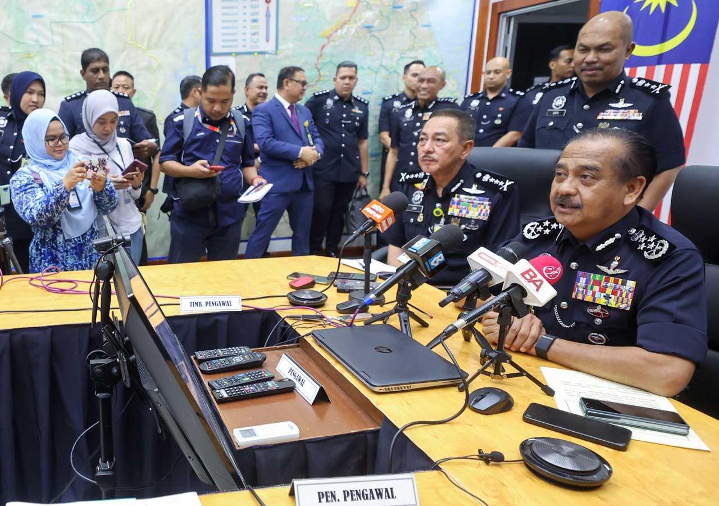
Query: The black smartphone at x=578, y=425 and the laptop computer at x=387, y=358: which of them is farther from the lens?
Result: the laptop computer
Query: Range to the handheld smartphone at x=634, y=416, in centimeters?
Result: 110 centimeters
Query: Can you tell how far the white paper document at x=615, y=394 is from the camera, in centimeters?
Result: 119 centimeters
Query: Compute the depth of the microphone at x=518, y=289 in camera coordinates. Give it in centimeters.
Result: 115 centimeters
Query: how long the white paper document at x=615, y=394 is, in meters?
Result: 0.29 meters
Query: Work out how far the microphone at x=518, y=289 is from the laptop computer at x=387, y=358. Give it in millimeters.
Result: 253 millimeters
